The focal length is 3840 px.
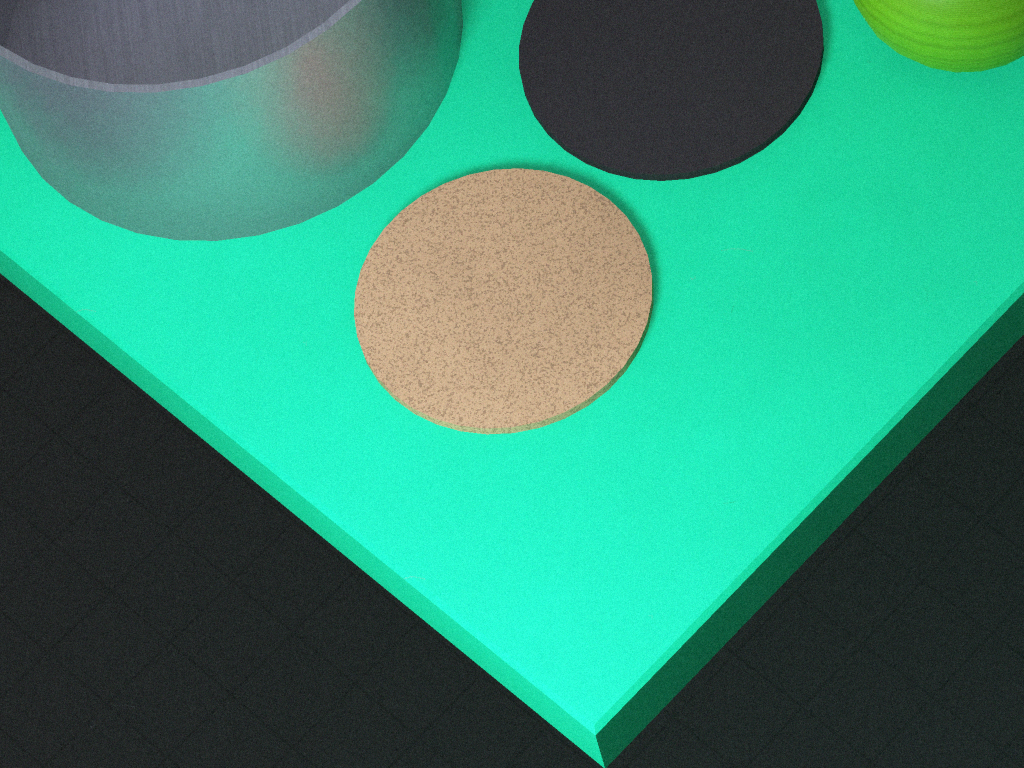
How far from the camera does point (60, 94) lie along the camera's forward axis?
1235 millimetres

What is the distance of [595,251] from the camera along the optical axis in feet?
4.184

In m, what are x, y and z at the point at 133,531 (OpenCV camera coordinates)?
(-0.216, 0.084, 2.192)

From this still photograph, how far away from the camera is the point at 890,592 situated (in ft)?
6.913

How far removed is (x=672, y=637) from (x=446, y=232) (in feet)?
0.556

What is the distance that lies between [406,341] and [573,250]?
6.4 centimetres

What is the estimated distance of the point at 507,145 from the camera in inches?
51.40

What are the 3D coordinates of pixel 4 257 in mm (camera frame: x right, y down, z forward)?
(-174, -43, 1319)

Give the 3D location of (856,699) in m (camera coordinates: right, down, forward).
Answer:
(0.187, 0.171, 2.079)

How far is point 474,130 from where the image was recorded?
1311mm

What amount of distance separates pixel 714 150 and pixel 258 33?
0.557ft

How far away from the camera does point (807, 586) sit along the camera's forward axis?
2116 millimetres

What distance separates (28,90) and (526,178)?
6.71 inches

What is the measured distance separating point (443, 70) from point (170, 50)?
10.1cm

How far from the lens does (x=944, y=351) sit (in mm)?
1243

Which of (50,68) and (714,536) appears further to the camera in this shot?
(50,68)

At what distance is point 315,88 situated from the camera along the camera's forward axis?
1243mm

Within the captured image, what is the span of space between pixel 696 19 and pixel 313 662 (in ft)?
2.898

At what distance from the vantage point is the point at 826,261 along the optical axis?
1.266 m
